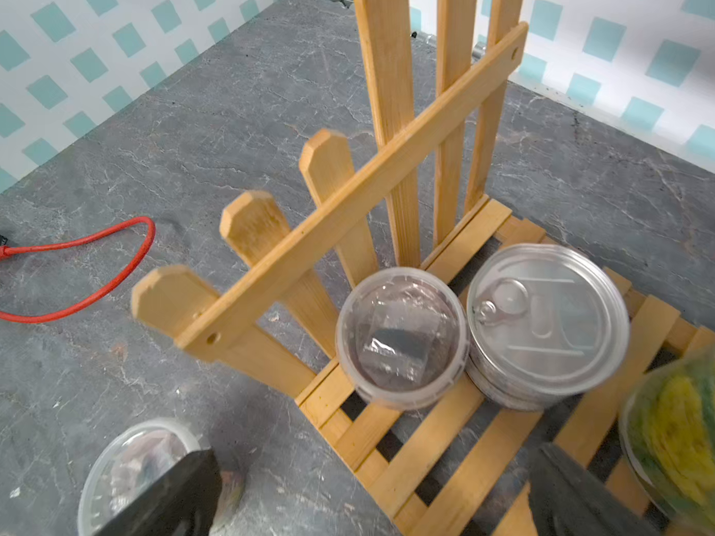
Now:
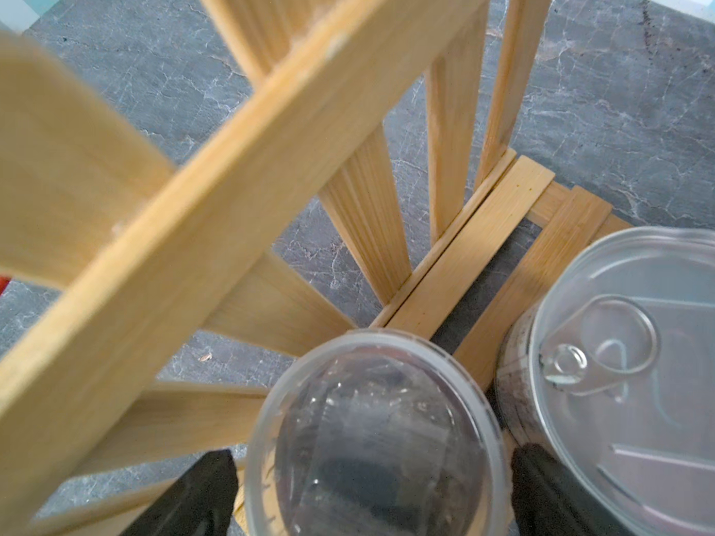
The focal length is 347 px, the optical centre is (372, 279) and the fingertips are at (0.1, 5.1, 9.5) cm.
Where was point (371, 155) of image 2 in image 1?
[410, 183]
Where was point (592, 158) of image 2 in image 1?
[538, 204]
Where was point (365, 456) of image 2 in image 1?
[397, 327]
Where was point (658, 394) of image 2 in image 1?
[529, 323]
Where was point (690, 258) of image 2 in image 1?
[545, 258]
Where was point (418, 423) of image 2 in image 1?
[426, 313]
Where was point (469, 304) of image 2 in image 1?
[458, 283]
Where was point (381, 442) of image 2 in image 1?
[406, 322]
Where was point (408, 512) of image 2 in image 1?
[418, 351]
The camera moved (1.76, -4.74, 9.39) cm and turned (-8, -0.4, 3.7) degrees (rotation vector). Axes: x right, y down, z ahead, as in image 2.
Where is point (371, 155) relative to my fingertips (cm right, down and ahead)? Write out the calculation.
Match in image 1: (410, 183)
Lens distortion: small
With the camera's turn undone = (410, 183) rotated by (8, 0.4, -3.7) degrees = (406, 126)
Disparity in x = 406 − 371 = 35 px
Pixels from centre = 406 − 372 = 34 px
Depth = (focal length × move right − pixels from centre × move ahead) ÷ disparity = (347 × 1.76 − 34 × 9.39) ÷ 35 = (610.72 − 319.26) ÷ 35 = 291.46 ÷ 35 = 8.3 cm
Right of the camera ≈ 0.0 cm
Down from the camera ≈ -2.8 cm
From the fingertips = (right, down, depth) − fingertips = (0.0, -2.8, 8.3) − (0.1, 5.1, 9.5) = (-0.1, -7.9, -1.2) cm
Would the fingertips close on that exact spot? no
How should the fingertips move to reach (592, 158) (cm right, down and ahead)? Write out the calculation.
Match in image 1: (538, 204)
Lens distortion: small
With the camera's turn undone = (538, 204) rotated by (8, 0.4, -3.7) degrees = (541, 140)
Disparity in x = 541 − 592 = -51 px
Pixels from centre = 541 − 372 = 169 px
Depth = (focal length × move right − pixels from centre × move ahead) ÷ disparity = (347 × 1.76 − 169 × 9.39) ÷ (-51) = (610.72 − 1586.91) ÷ (-51) = -976.19 ÷ (-51) = 19.1 cm
Right of the camera ≈ 12.1 cm
Down from the camera ≈ -6.3 cm
From the fingertips = (right, down, depth) − fingertips = (12.1, -6.3, 19.1) − (0.1, 5.1, 9.5) = (12.0, -11.4, 9.6) cm
Would the fingertips close on that exact spot? no
